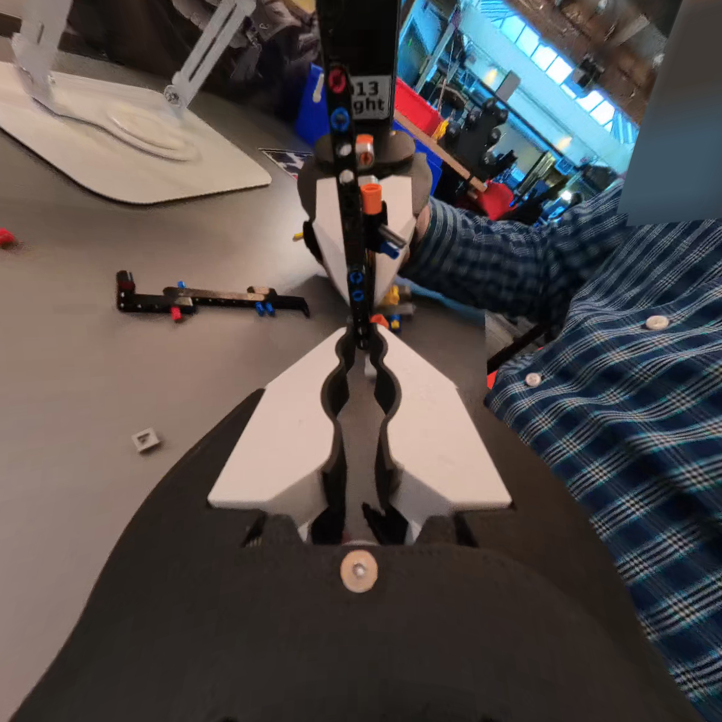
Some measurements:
depth of the spot at pixel (306,8)
In mm, please.
=> 301 millimetres.
The spot at pixel (352,573) — depth, in mm?
=> Around 52 millimetres.
how far past the long black Lego beam assembly at (353,242) is the spot at pixel (473,46), depth-wise
In mm, please.
=> It's 4557 millimetres deeper.
hey which is further back, the grey table at (78,390) or the spot at pixel (438,148)
=> The farther one is the spot at pixel (438,148).
Which one is farther, camera-wise: the spot at pixel (114,210) or the spot at pixel (102,399)?
=> It's the spot at pixel (114,210).
The long black Lego beam assembly at (353,242) from the spot at pixel (473,46), distance, in mm?
=> Roughly 6841 millimetres.
Report the depth value at the spot at pixel (505,484). In mm, please.
=> Roughly 67 millimetres.
